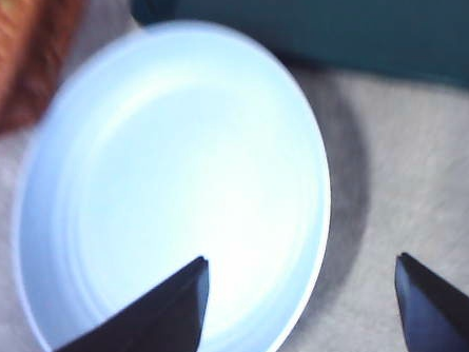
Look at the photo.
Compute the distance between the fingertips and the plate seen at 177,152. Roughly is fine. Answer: Approx. 18 centimeters
